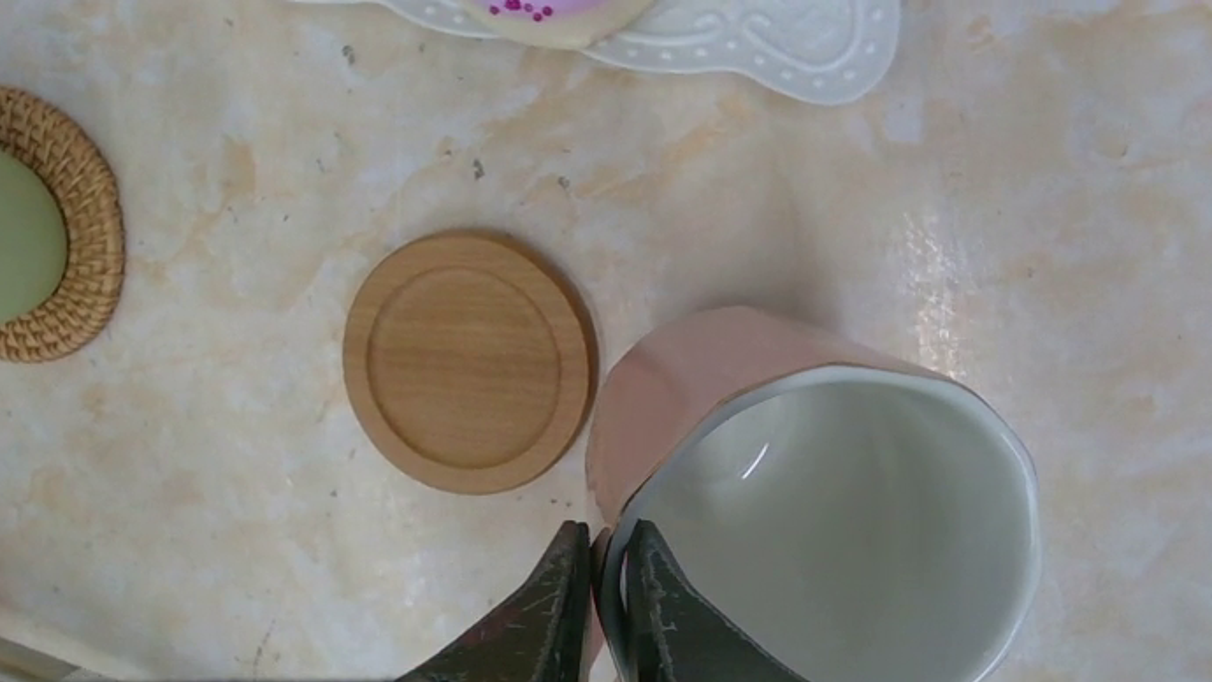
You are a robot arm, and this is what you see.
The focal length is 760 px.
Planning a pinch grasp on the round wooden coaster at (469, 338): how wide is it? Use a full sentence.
The round wooden coaster at (469, 338) is roughly 90 millimeters across.
